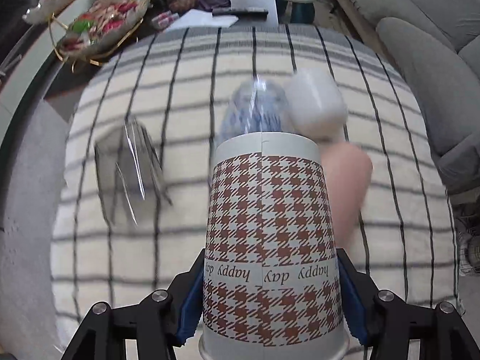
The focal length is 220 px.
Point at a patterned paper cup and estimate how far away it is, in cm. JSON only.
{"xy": [274, 314], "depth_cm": 6.6}
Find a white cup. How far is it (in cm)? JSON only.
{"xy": [317, 109], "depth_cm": 22.4}
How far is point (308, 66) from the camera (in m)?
0.308
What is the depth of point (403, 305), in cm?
6.6
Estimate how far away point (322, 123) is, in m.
0.231
